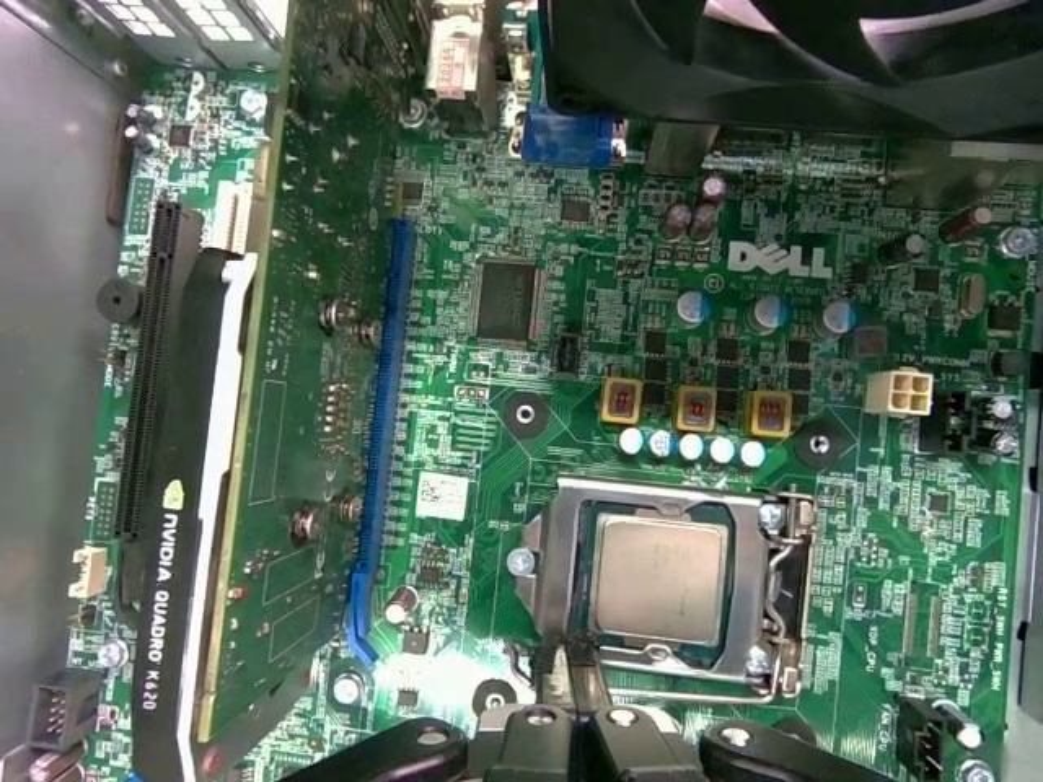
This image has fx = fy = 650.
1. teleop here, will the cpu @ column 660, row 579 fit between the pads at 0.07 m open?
Yep.
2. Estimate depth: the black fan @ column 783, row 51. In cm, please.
About 10.9 cm.
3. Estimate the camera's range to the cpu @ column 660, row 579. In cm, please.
About 16.0 cm.
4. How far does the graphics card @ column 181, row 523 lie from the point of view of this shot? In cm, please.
About 10.2 cm.
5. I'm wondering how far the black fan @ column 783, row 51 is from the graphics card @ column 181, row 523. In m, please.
About 0.127 m.
